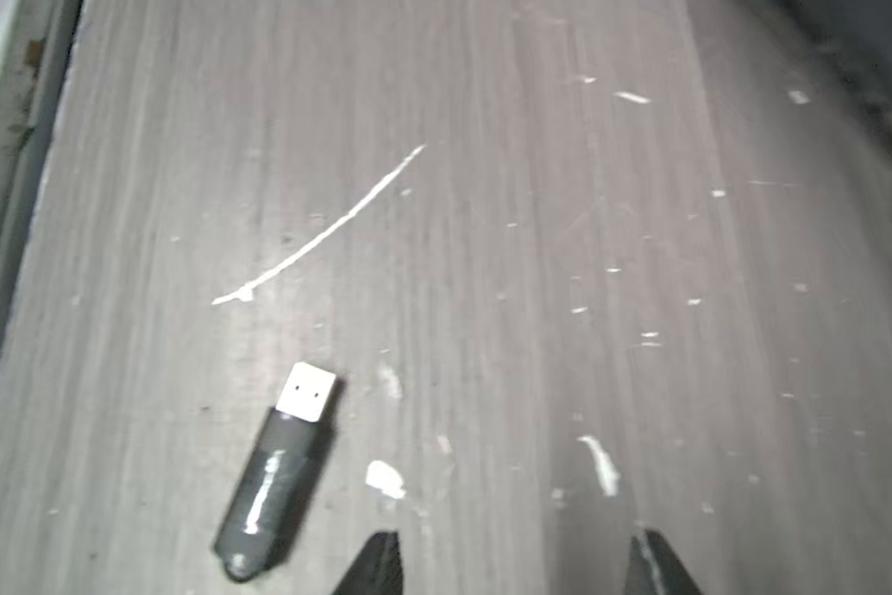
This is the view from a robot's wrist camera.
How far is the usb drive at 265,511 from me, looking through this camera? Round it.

Approximately 15 centimeters

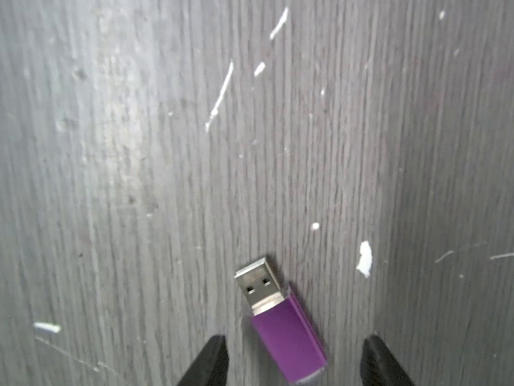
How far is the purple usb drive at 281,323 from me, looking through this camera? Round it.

Approximately 10 centimeters

